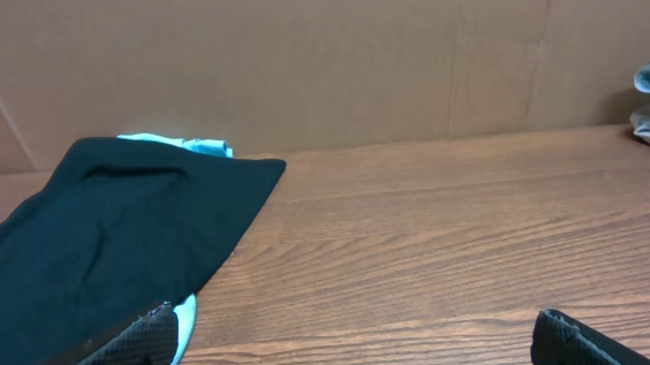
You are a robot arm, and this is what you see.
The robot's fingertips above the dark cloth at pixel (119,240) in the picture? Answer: No.
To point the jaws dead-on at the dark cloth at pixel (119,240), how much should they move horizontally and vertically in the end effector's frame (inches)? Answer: 9.3 in to the left, 5.2 in down.
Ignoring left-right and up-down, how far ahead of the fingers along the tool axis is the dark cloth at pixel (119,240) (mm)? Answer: About 237 mm.
